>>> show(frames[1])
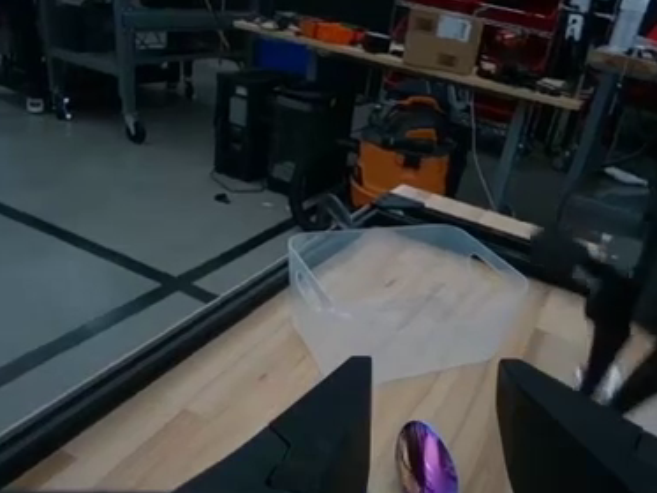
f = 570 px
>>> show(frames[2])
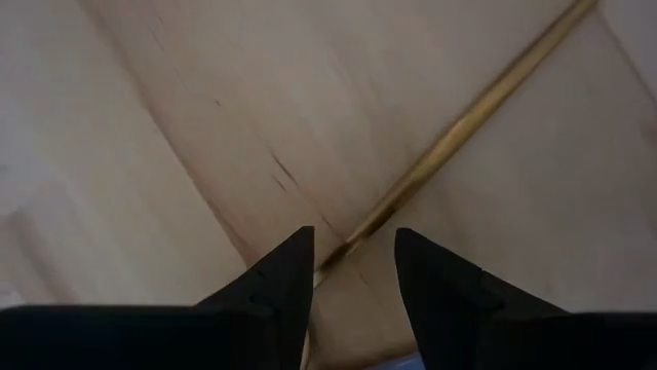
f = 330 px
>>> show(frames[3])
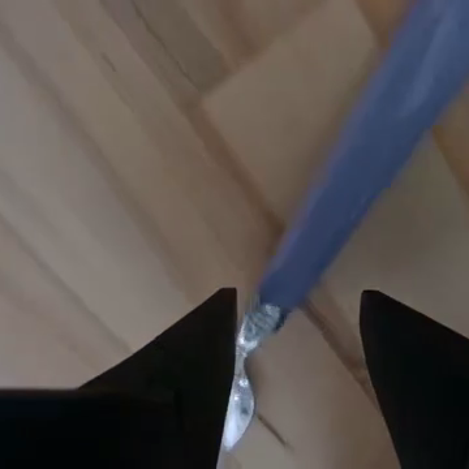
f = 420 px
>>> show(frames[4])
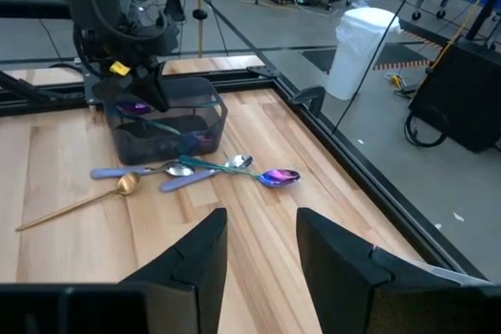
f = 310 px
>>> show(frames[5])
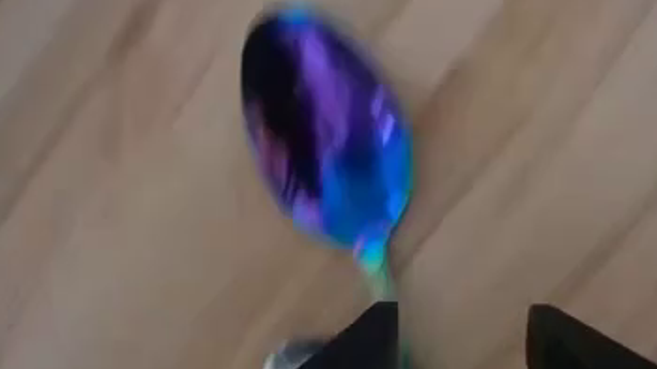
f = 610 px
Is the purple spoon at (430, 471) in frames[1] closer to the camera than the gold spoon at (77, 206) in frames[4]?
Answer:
yes
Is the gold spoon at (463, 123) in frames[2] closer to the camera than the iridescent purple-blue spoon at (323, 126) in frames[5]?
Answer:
yes
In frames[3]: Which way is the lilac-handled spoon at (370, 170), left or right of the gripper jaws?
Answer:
right
